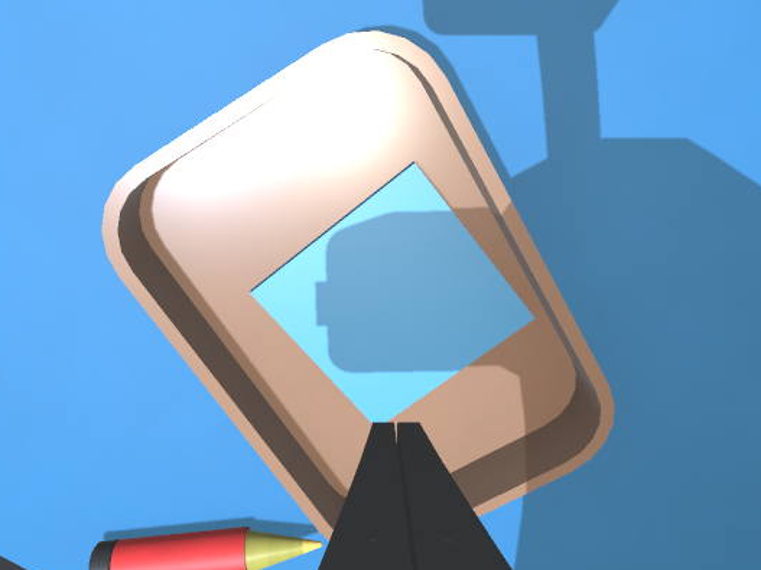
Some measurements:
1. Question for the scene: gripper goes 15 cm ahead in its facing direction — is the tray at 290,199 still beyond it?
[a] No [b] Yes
a
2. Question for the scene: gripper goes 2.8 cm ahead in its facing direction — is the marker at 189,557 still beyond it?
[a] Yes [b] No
a
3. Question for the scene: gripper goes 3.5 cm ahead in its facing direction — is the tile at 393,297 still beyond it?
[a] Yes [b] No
a
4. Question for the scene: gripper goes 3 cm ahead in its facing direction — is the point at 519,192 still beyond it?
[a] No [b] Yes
b
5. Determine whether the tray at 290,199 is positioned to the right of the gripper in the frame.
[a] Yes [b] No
b
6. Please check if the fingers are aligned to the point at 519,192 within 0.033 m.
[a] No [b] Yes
a
